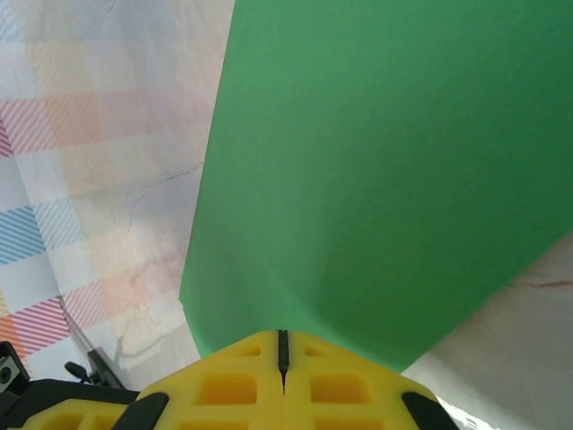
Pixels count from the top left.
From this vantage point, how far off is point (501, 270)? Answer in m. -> 0.072 meters.
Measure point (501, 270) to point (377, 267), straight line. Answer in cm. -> 2.9 centimeters.
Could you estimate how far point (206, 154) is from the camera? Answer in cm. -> 14.0 centimeters.
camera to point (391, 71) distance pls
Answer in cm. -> 7.7 centimeters.
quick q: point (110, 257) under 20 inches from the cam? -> Yes.
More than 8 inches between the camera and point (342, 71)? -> No.
